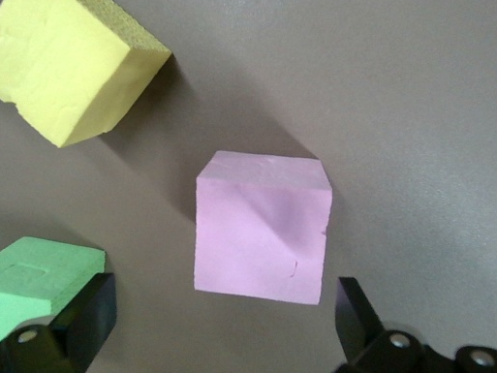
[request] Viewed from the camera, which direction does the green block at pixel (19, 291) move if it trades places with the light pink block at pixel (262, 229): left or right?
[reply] right
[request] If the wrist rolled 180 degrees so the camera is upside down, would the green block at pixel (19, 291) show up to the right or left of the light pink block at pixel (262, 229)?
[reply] right
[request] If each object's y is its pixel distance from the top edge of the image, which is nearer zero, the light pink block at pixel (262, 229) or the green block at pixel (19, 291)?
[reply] the light pink block
